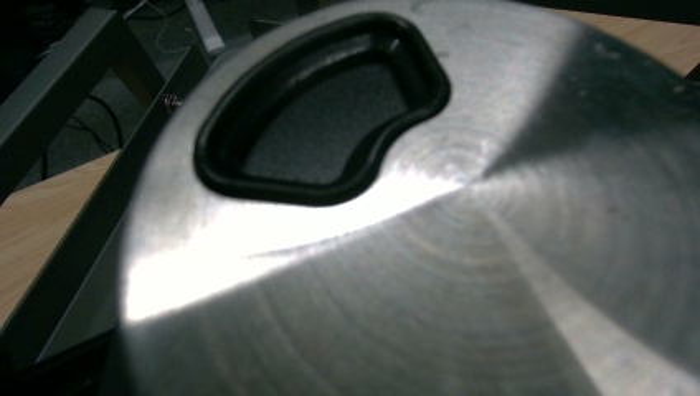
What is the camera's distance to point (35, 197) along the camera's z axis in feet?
1.28

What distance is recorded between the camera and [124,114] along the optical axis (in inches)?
61.93

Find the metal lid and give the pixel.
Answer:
[430,248]

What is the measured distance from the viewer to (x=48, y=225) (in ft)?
1.21
